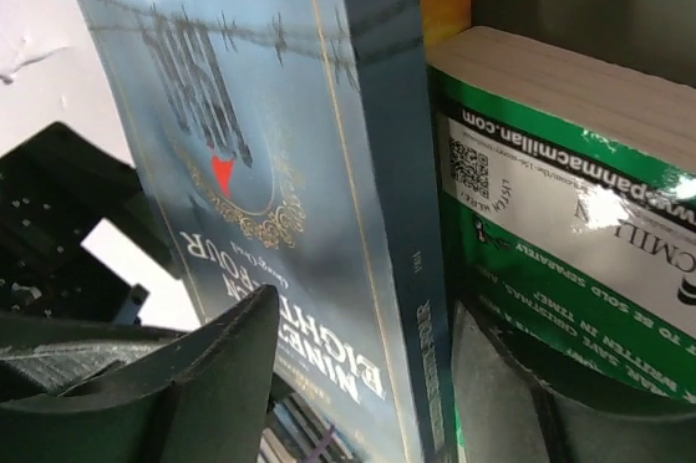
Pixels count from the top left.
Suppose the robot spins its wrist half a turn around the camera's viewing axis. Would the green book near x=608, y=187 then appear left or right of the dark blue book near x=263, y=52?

left

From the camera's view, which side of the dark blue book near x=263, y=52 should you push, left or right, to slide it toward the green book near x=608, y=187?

left

